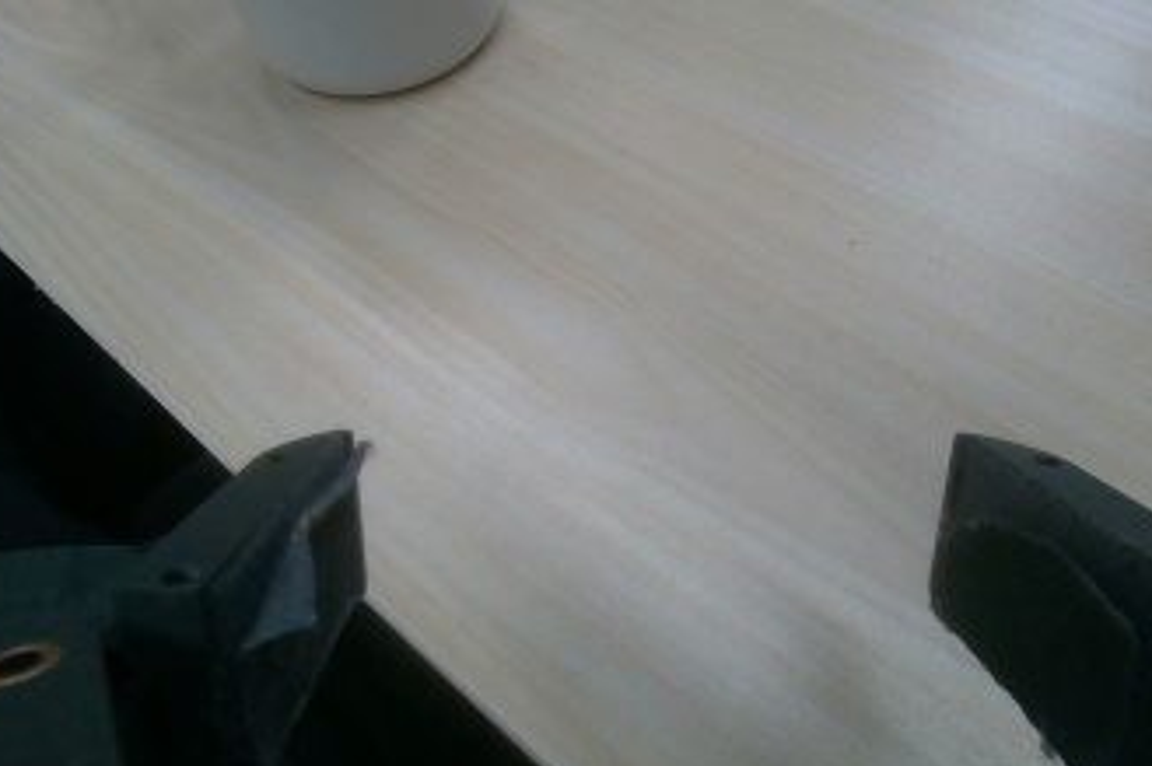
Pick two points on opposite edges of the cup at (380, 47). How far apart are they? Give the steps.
Physical size ≈ 5.7 cm
Opposite edges: (260, 47), (477, 47)
Size in the image = 477 - 260 = 217 px
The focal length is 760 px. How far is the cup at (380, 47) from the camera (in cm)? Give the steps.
Distance from the camera = focal length × physical size / size in the image = 760 × 5.7 / 217 = 20.0 cm
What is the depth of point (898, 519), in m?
0.137
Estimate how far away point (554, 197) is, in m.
0.180
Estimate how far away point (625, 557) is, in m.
0.136
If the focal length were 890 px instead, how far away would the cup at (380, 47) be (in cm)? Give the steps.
Distance from the camera = focal length × physical size / size in the image = 890 × 5.7 / 217 = 23.4 cm
